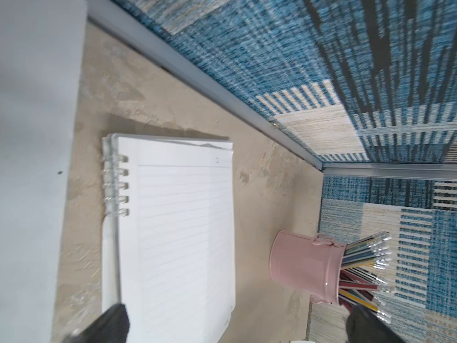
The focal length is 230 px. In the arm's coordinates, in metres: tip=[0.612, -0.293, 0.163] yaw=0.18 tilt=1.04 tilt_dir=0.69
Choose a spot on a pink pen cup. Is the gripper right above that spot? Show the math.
Pink pen cup: at (306, 267)
Where the gripper would land: (97, 258)
Offset right in the image ≈ 0.273 m
Offset up in the image ≈ -0.077 m
Image right, in the arm's axes = (cos(yaw), sin(yaw)) = (cos(0.18), sin(0.18)) = (0.984, 0.179)
Image up, in the arm's axes = (-sin(yaw), cos(yaw)) = (-0.179, 0.984)
Move = offset right × image right + offset up × image up = 0.273 × (0.984, 0.179) + (-0.077) × (-0.179, 0.984) = (0.282, -0.027) m
New position = tip + move = (0.612, -0.293) + (0.282, -0.027) = (0.894, -0.320) m
Length of the move = √(0.282² + (-0.027)²) = 0.283 m
Lined up (within 0.02 m)? 0.283 ≥ 0.02, so no
